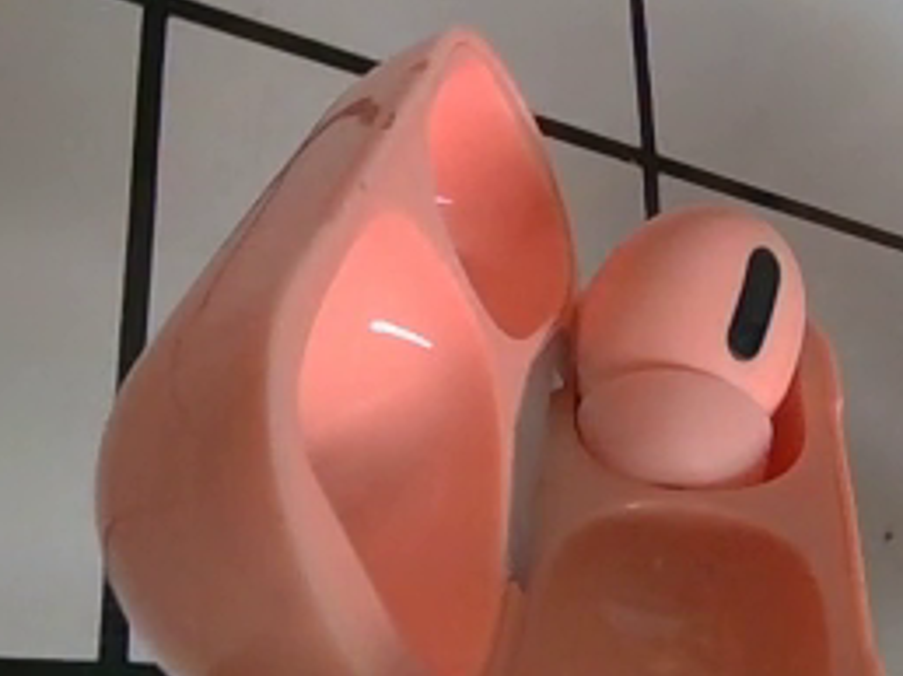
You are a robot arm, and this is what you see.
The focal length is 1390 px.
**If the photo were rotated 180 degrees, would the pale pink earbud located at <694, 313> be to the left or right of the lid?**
left

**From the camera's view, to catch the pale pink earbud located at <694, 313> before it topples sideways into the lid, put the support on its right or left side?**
left

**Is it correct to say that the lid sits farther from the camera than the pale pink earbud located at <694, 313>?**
no

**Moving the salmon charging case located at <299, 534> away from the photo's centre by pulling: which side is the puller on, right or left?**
left

